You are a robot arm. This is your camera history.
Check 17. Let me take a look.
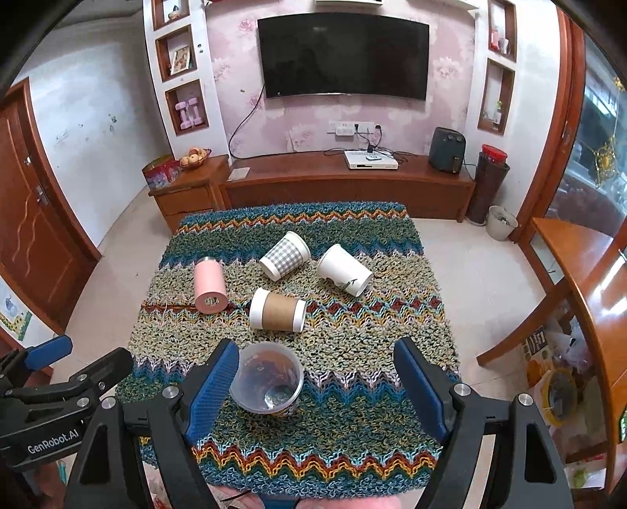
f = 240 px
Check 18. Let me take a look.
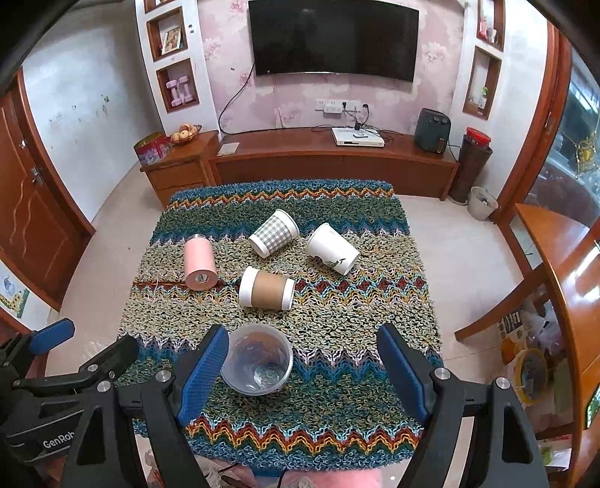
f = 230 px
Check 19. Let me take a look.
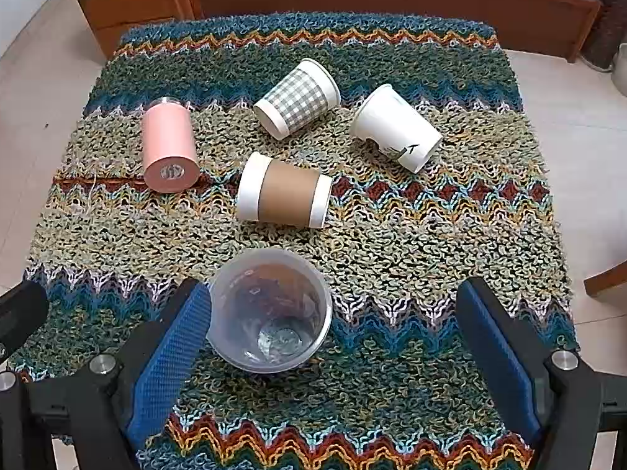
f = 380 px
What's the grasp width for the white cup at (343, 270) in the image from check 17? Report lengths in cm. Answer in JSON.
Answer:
{"value_cm": 6}
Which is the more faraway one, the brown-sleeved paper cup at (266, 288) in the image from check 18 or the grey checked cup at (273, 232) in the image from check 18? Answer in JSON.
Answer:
{"value": "grey checked cup"}
